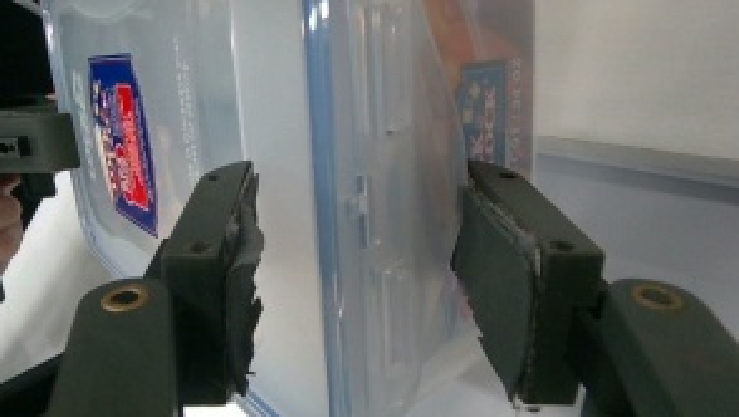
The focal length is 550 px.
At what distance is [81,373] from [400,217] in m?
0.053

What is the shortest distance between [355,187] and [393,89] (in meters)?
0.016

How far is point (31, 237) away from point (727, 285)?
49.6 cm

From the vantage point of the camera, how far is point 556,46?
6.44 inches

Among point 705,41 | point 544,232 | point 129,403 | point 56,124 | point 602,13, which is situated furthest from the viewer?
point 56,124

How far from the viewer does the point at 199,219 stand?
0.260ft

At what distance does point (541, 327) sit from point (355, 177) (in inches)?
1.30

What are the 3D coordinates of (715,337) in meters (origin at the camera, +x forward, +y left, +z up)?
(0.065, -0.037, -0.014)

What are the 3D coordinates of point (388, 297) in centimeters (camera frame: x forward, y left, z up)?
(9.2, -0.3, -1.5)

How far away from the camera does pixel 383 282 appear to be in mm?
90

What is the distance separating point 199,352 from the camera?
0.072 meters

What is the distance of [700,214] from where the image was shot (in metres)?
0.139

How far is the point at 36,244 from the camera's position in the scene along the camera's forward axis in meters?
0.437

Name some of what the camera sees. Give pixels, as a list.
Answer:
- container (194,38)

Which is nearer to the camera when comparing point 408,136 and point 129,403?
point 129,403

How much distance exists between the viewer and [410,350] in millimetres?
101

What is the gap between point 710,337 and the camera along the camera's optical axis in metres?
0.065

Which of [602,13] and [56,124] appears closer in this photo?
[602,13]
